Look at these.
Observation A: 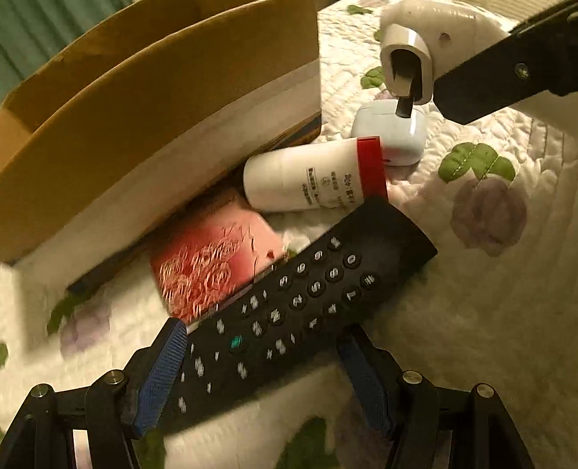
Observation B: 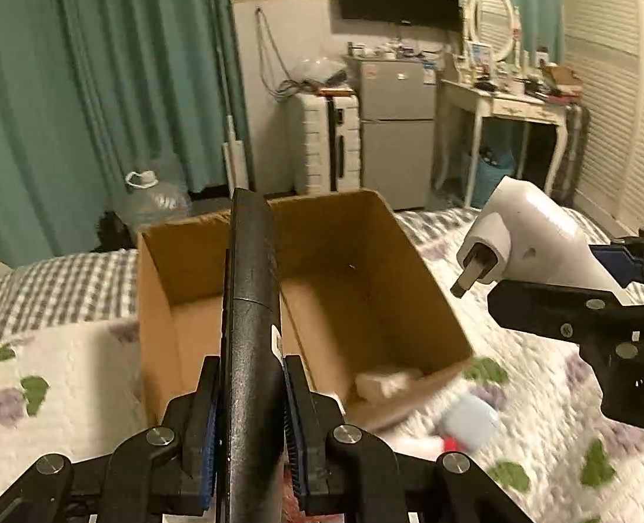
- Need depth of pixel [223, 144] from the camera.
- The distance from the camera to pixel [223, 144] comes out to 197.3 centimetres.
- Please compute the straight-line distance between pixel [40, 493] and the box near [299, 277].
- As the crow flies, pixel [40, 493] to the box near [299, 277] is 34.9 centimetres.
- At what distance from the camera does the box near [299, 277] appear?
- From where the picture was taken, the box near [299, 277] is about 39.1 centimetres away.
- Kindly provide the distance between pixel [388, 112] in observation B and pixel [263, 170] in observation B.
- A straight line from pixel [388, 112] in observation B to pixel [263, 170] in observation B would be 83.7 centimetres long.
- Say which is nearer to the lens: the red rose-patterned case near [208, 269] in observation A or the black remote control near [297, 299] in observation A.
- Of the red rose-patterned case near [208, 269] in observation A and the black remote control near [297, 299] in observation A, the camera is closer to the black remote control.
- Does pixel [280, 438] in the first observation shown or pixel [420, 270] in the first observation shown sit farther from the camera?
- Of pixel [280, 438] in the first observation shown and pixel [420, 270] in the first observation shown, the one sitting further away is pixel [420, 270] in the first observation shown.
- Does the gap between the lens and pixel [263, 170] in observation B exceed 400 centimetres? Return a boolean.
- False
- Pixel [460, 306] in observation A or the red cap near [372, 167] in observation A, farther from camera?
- Ranking pixel [460, 306] in observation A and the red cap near [372, 167] in observation A by depth, the farther comes out as the red cap near [372, 167] in observation A.
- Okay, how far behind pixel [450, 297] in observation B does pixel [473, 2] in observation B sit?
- Behind pixel [450, 297] in observation B, at a greater camera distance, sits pixel [473, 2] in observation B, by 119.2 centimetres.
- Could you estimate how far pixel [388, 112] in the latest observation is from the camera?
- The depth of pixel [388, 112] in the latest observation is 161.1 centimetres.
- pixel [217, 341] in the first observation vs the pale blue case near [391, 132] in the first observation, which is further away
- Between pixel [217, 341] in the first observation and the pale blue case near [391, 132] in the first observation, the one lying at greater depth is the pale blue case near [391, 132] in the first observation.
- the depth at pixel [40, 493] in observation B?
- The camera depth at pixel [40, 493] in observation B is 4.4 centimetres.
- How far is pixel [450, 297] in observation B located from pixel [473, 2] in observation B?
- From pixel [450, 297] in observation B to pixel [473, 2] in observation B it is 210.1 centimetres.
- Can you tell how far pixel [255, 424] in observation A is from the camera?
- The picture puts pixel [255, 424] in observation A at a depth of 9.4 centimetres.
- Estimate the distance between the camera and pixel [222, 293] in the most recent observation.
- From the lens, pixel [222, 293] in the most recent observation is about 36.2 centimetres away.
